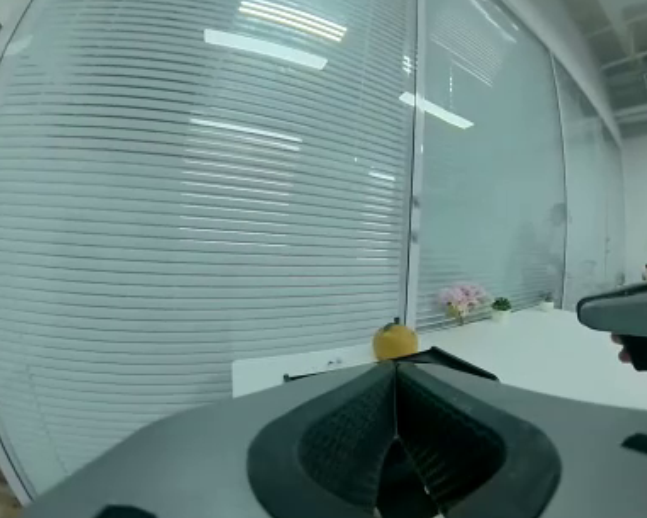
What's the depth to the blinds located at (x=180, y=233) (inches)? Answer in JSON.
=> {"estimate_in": 18.9}
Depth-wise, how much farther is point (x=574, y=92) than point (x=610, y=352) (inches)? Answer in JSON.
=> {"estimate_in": 25.6}
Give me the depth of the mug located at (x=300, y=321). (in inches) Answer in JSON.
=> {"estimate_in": null}
